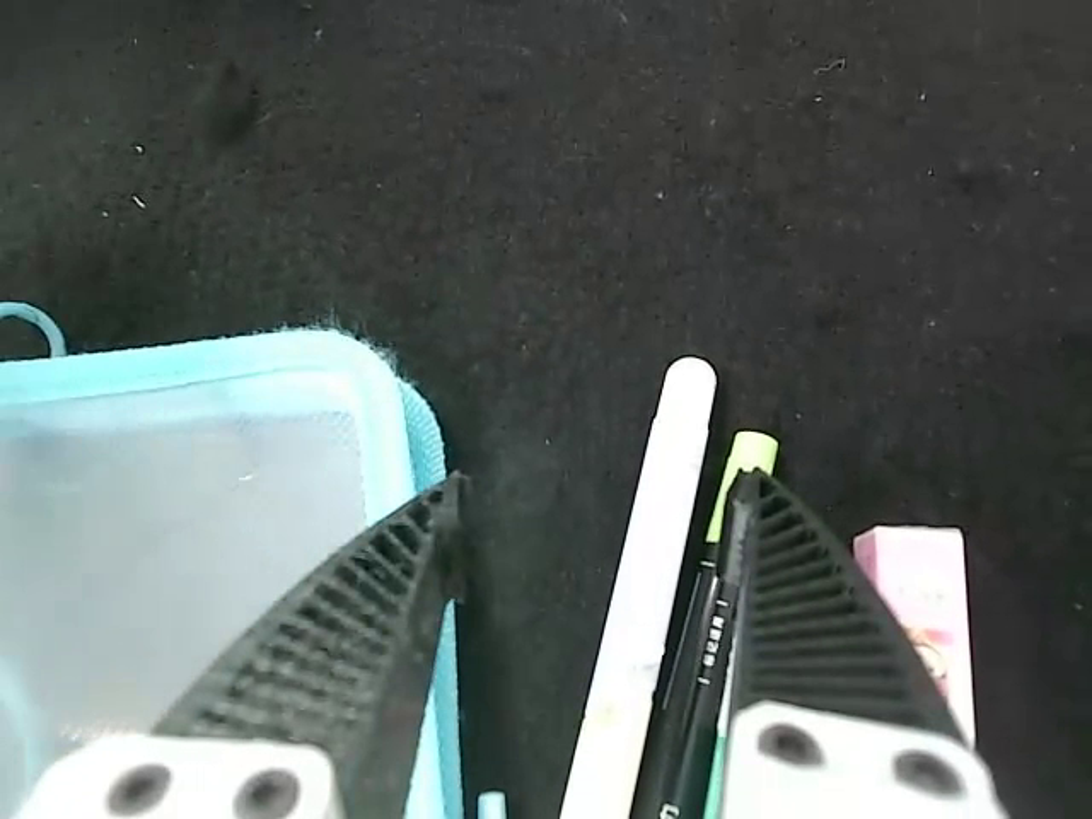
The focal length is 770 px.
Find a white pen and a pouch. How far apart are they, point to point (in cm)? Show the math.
White pen: pixel (645, 563), depth ≈ 15.8 cm
Pouch: pixel (169, 512), depth ≈ 19.0 cm
Offset across the image ≈ 11.4 cm
Depth offset = 19.0 − 15.8 = 3.2 cm
Distance = √(offset across the image² + depth offset²) = √(11.4² + 3.2²) = 11.8 cm
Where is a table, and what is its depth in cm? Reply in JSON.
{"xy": [514, 169], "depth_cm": 20.5}
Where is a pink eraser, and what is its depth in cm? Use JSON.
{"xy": [915, 603], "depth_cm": 13.9}
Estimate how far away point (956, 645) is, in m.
0.14
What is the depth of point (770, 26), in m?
0.21
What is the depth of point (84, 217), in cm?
22.1
